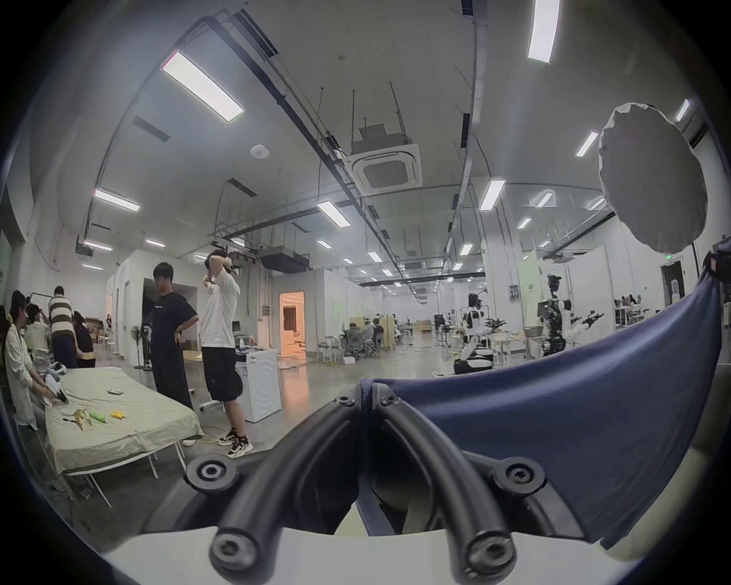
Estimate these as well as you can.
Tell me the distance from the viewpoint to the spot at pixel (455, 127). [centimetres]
The depth is 372.8cm.
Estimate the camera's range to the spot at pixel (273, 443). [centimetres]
Looks like 165.6cm.
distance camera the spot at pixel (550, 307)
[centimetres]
186.1cm from the camera.
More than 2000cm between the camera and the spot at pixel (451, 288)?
No.
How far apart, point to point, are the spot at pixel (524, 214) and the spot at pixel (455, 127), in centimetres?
Around 518.4cm.
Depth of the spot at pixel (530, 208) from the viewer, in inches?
About 246.0in.
